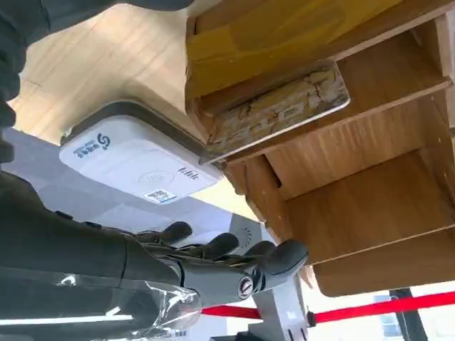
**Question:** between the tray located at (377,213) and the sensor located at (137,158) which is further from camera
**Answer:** The sensor

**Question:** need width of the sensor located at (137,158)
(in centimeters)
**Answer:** 12.3 cm

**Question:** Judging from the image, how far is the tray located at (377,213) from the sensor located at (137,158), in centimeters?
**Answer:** 17.6 cm

